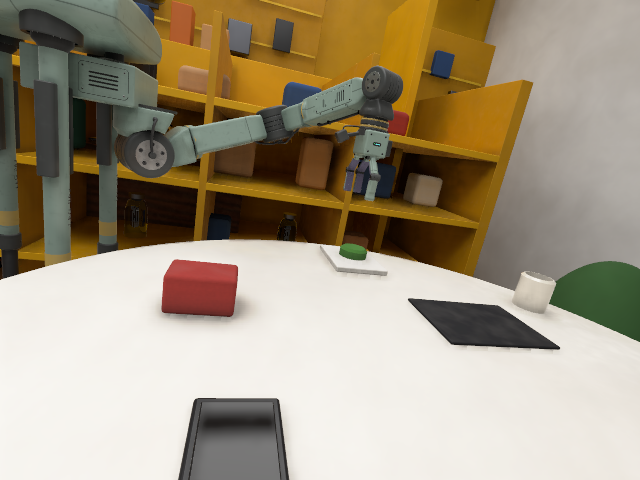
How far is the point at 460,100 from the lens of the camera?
6.297 ft

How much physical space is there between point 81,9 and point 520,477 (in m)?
0.886

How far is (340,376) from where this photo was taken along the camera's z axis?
421 mm

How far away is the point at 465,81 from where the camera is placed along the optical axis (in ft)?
8.282

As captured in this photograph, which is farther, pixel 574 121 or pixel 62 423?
pixel 574 121

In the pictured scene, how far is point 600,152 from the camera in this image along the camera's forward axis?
6.701 feet

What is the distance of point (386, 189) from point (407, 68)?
73.2 cm

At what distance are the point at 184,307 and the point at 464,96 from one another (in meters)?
1.928

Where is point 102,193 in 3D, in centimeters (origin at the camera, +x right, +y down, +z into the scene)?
(-59.8, -12.8, 94.4)

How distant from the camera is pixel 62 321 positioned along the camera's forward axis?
16.82 inches

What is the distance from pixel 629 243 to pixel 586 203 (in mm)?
350

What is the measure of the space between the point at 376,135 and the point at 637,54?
2.165 meters

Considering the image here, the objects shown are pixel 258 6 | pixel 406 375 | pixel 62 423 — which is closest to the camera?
pixel 62 423

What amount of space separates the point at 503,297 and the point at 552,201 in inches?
75.35

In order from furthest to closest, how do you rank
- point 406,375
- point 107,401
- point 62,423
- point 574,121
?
point 574,121, point 406,375, point 107,401, point 62,423

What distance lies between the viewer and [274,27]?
107.08 inches

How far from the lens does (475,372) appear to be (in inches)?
19.05

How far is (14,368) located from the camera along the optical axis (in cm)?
34.1

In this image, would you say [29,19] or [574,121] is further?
[574,121]

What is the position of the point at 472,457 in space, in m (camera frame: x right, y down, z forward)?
(0.149, 0.213, 0.336)

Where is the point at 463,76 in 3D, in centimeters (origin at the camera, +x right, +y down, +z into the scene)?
(105.7, -120.5, 253.1)

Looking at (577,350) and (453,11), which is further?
(453,11)

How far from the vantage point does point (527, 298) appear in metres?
0.761
